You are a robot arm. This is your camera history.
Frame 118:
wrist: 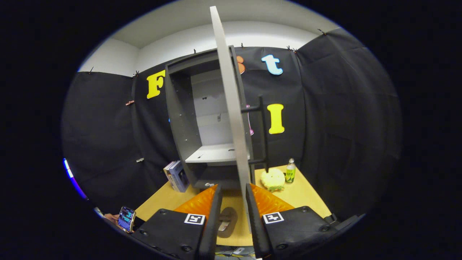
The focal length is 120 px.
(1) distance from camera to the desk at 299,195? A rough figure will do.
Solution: 545 mm
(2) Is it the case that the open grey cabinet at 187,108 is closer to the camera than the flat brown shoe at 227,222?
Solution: No
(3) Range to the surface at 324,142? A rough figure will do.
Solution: 881 mm
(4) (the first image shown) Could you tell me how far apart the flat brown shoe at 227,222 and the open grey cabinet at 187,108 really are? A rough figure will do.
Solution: 792 mm
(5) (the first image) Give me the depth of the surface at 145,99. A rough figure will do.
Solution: 944 mm
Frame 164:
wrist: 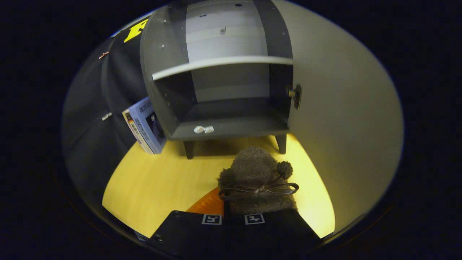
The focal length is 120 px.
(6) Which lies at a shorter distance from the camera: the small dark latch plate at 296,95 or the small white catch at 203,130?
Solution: The small dark latch plate
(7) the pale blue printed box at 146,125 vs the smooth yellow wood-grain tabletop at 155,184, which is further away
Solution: The pale blue printed box
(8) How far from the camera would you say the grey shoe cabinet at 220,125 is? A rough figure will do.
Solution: 349 mm
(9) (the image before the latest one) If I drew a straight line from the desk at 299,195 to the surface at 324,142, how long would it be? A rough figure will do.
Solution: 667 mm
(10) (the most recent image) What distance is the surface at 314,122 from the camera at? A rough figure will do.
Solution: 197 mm
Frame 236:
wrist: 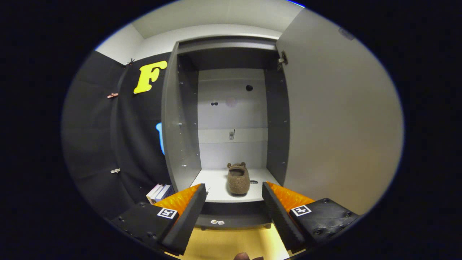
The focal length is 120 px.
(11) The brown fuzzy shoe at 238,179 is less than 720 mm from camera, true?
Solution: Yes
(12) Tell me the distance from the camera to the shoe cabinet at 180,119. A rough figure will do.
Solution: 371 mm
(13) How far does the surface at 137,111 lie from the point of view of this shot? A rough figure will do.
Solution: 662 mm
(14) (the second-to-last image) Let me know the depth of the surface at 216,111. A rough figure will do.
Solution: 430 mm
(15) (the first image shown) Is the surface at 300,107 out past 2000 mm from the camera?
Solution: No
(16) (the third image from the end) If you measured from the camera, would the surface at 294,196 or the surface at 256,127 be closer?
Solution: The surface at 294,196
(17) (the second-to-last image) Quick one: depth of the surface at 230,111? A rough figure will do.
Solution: 426 mm
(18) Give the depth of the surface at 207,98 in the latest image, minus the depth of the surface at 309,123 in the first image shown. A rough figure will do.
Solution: -439 mm
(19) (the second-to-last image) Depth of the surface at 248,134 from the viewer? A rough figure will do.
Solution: 316 mm
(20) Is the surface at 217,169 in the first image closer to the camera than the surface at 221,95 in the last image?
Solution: No
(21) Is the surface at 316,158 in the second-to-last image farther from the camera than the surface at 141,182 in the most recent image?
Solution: No
